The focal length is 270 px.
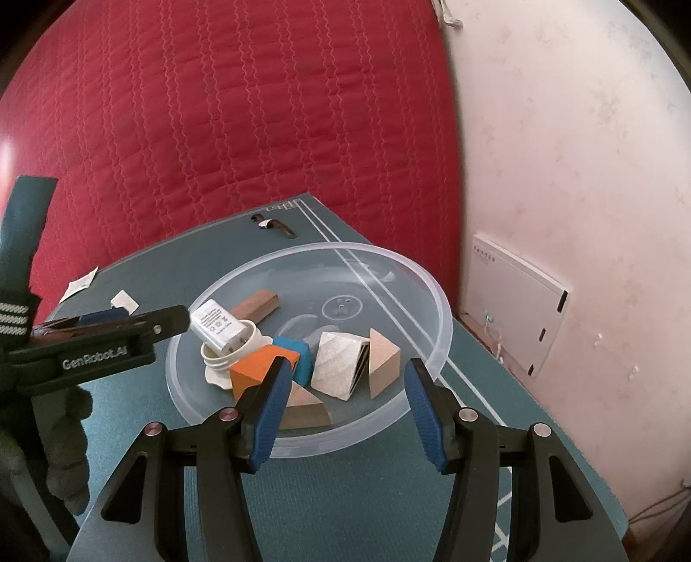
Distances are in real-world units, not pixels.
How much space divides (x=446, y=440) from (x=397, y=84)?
77.5 cm

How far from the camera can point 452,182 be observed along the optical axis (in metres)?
0.75

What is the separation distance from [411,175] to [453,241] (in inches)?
11.59

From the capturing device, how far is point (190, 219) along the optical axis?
56.8cm

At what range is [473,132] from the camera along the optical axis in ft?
2.08

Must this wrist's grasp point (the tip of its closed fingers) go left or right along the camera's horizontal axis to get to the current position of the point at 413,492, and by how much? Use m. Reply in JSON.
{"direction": "right", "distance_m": 0.035}

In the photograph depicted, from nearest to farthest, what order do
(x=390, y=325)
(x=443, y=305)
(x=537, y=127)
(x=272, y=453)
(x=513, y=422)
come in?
1. (x=272, y=453)
2. (x=513, y=422)
3. (x=443, y=305)
4. (x=390, y=325)
5. (x=537, y=127)

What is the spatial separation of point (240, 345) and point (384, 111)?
673 mm

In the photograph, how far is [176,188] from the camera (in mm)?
522

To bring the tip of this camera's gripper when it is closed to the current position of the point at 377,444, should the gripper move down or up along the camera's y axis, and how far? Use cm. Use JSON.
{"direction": "down", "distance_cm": 5.2}

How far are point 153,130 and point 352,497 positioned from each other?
2.470 ft

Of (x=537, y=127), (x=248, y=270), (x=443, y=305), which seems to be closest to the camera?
(x=443, y=305)

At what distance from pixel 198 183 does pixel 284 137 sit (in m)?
0.24

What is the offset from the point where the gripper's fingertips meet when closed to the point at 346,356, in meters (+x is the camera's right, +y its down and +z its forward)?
(-0.002, 0.004, 0.040)

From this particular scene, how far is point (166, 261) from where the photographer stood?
426 millimetres

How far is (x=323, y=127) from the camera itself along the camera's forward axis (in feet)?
1.85

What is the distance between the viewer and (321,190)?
642mm

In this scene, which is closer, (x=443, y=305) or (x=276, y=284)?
(x=443, y=305)

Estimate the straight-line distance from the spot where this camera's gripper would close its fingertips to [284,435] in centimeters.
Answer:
7.0

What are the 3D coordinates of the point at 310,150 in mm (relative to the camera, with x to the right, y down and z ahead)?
(-89, -351, 586)

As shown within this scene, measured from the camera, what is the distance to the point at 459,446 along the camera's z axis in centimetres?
6.4

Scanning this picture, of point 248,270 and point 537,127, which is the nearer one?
point 248,270

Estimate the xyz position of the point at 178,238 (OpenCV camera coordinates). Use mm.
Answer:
(-398, -130, 532)

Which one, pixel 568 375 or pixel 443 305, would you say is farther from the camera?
pixel 568 375

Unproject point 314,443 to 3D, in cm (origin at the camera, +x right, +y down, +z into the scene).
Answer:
(-1.5, 7.0, 11.1)

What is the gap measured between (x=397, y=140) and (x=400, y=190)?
0.477ft

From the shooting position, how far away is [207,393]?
173 mm
